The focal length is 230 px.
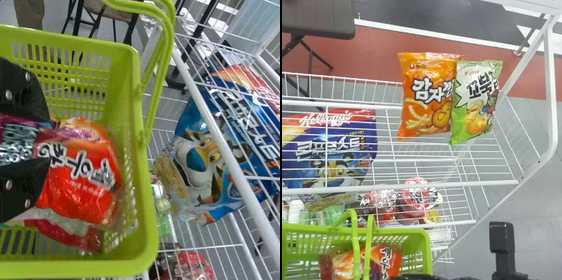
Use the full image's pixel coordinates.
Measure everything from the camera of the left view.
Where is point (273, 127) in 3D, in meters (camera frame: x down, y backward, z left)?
(-0.021, -0.407, -0.231)

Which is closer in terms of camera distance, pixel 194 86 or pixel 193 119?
pixel 194 86

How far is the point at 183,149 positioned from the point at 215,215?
0.148 meters

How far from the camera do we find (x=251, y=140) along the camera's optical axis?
0.402 meters

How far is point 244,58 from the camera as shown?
0.546 m

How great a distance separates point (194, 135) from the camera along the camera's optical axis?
19.21 inches

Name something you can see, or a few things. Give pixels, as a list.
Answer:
- red bag (69, 236)
- orange-and-purple snack bag (82, 169)

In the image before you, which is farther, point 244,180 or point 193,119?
point 193,119

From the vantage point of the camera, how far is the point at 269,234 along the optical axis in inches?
7.85

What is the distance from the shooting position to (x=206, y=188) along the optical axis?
43.9cm

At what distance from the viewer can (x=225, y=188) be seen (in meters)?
0.412

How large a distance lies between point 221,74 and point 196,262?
0.407m

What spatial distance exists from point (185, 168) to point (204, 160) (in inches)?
1.84

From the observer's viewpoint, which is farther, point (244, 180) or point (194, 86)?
point (194, 86)

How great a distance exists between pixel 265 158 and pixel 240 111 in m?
0.100

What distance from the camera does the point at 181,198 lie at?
18.96 inches

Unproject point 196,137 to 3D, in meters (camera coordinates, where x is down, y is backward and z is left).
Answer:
(-0.004, -0.480, -0.116)

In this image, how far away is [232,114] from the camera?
43.6 centimetres
